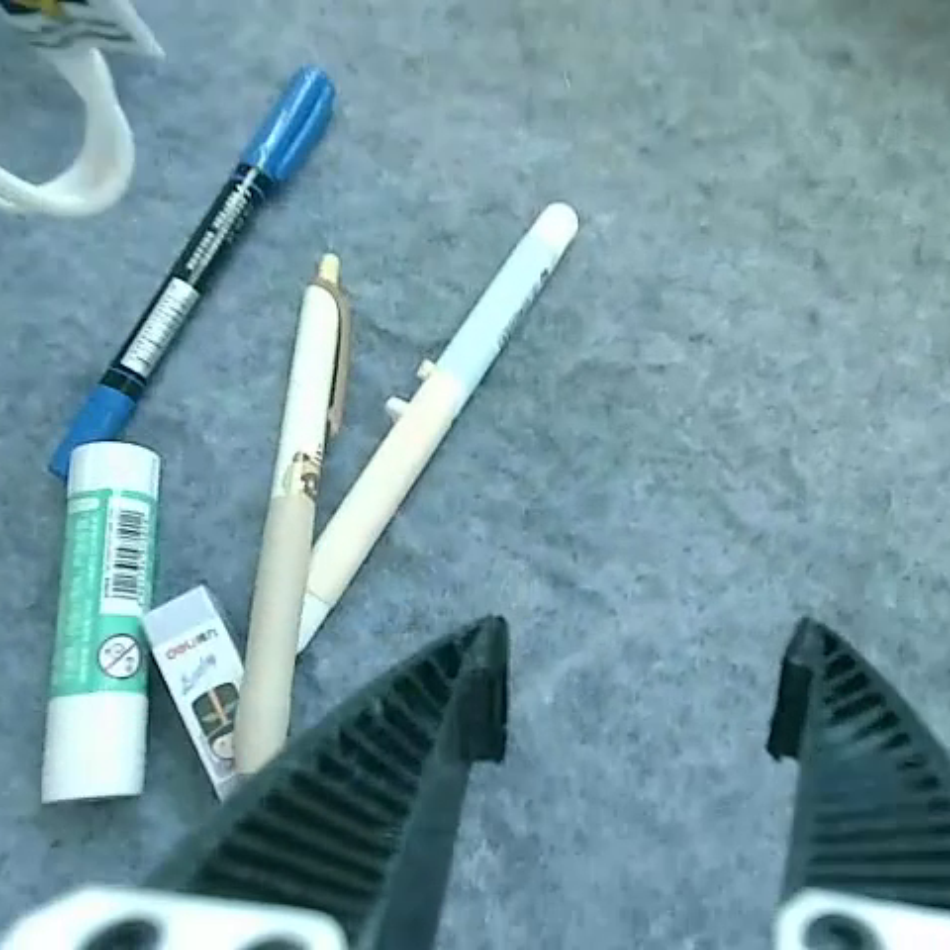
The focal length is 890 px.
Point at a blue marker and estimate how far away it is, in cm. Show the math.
Position in the image: (204, 258)
Edge pixels: (59, 475), (327, 78)
Apparent span = √((327 - 59)² + (475 - 78)²) = 479 px
Real span ≈ 13.8 cm
Depth = focal length × real span / apparent span = 890 × 13.8 / 479 = 25.6 cm
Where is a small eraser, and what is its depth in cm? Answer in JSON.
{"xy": [192, 664], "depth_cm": 19.9}
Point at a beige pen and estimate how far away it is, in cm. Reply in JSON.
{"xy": [291, 497], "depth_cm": 21.3}
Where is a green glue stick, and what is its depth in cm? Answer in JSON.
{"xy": [95, 612], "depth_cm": 19.8}
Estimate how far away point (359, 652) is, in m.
0.211
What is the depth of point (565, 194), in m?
0.262
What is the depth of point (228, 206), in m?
0.247
